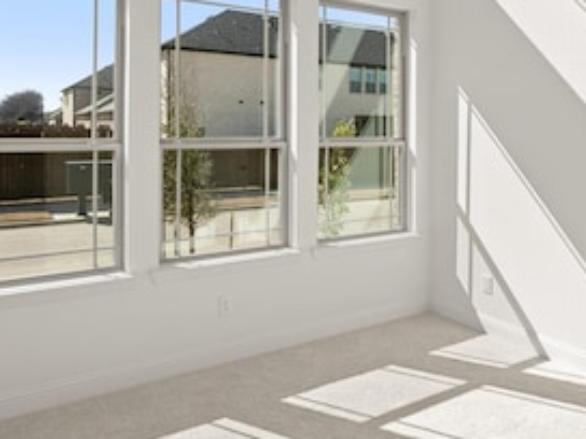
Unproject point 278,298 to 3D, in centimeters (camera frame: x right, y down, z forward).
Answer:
(-6, 47, 422)

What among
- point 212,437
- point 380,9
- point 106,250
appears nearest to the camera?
point 212,437

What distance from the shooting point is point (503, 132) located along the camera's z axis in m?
4.00

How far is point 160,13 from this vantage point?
3617 mm

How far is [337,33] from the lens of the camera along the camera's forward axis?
14.3ft

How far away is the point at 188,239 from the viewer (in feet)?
13.1

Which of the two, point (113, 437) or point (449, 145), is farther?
point (449, 145)

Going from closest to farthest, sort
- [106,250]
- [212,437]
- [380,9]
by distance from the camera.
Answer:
[212,437]
[106,250]
[380,9]

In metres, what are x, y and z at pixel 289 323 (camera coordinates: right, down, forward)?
(0.01, 0.64, 4.28)

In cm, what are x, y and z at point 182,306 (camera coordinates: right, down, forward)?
(-59, 47, 389)

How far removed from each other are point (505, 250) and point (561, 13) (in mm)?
1549

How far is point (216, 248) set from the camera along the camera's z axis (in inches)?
162

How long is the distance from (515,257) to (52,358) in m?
2.67

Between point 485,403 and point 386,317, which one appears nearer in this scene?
point 485,403

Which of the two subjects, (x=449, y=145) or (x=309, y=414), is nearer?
(x=309, y=414)

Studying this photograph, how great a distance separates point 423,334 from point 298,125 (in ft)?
5.32

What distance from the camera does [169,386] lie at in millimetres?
3748

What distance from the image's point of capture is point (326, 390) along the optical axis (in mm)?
3577

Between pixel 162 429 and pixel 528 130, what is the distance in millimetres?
2568

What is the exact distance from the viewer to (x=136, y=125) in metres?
3.63

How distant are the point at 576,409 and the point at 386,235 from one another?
1881mm

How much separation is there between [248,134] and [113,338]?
1392 mm

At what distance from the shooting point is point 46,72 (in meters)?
3.47
